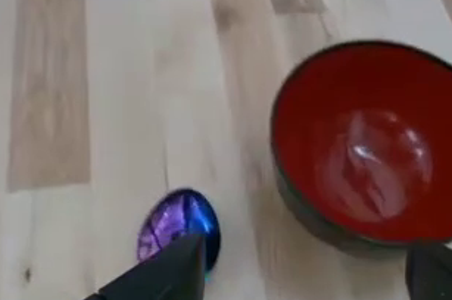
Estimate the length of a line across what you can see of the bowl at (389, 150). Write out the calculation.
Real size ≈ 10.5 cm
Edge pixels: (389, 41), (389, 244)
Apparent size = 244 - 41 = 203 px
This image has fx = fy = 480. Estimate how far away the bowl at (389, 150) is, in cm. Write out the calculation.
Depth = focal length × real size / apparent size = 480 × 10.5 / 203 = 24.8 cm
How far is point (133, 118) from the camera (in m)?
0.30
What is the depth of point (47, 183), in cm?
27.2
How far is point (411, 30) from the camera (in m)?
0.35
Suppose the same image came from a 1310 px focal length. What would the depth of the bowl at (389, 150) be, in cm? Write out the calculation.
Depth = focal length × real size / apparent size = 1310 × 10.5 / 203 = 67.8 cm
